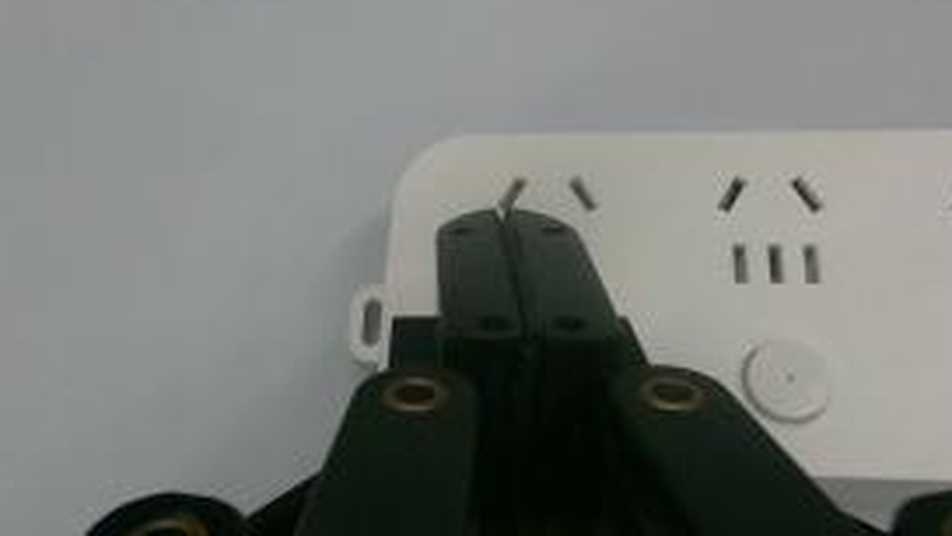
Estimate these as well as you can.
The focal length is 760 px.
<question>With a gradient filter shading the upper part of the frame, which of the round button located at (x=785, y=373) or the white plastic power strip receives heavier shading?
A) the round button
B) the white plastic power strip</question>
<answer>B</answer>
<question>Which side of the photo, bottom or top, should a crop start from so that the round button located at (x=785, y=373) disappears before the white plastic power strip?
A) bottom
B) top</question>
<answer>A</answer>
